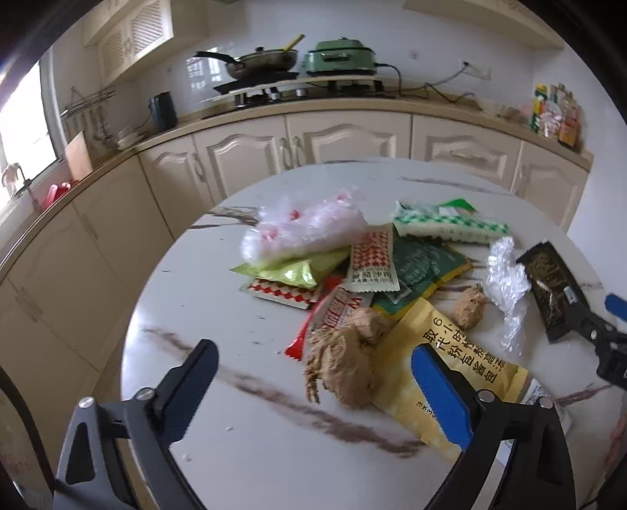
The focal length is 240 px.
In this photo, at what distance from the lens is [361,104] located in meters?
0.619

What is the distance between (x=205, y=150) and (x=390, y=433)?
104.0 centimetres

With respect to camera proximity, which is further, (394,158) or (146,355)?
(394,158)

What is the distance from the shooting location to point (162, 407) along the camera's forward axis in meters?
0.059

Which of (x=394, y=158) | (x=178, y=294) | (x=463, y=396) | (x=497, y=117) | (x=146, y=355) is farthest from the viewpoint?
(x=497, y=117)

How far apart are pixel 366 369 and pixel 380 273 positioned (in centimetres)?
8.2

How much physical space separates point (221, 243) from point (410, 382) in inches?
8.97

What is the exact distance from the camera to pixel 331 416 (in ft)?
0.418

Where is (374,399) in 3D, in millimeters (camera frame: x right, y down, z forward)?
(34, 73, 130)

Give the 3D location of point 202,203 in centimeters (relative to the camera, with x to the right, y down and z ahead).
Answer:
(-52.1, -33.0, 102.1)

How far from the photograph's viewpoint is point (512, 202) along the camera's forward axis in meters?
0.284

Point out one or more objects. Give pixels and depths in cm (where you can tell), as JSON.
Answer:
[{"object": "red-and-white checked sachet", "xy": [372, 258], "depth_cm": 20.0}, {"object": "dark green packet", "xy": [423, 267], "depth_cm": 19.6}, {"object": "green-and-white checked pack", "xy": [447, 225], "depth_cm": 22.4}, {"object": "wok", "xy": [262, 63]}, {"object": "clear bag", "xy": [306, 232]}, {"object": "smaller brown wad", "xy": [468, 309], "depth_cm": 15.3}]

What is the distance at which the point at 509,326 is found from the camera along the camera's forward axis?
15.0 centimetres

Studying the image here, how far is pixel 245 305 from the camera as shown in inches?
7.64

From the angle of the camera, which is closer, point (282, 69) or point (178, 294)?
point (178, 294)

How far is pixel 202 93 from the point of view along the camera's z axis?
108.7 centimetres

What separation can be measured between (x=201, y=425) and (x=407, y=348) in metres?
0.142

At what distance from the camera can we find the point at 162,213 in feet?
3.644
